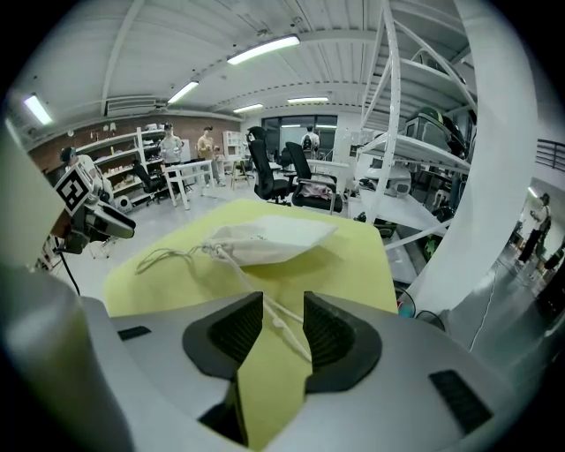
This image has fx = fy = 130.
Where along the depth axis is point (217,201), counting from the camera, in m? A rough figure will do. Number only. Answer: 2.47
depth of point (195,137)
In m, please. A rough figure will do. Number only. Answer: 3.60
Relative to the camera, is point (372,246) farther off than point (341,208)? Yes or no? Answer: No.
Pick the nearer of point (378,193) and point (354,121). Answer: point (378,193)
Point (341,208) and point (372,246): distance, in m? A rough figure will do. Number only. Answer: 0.92
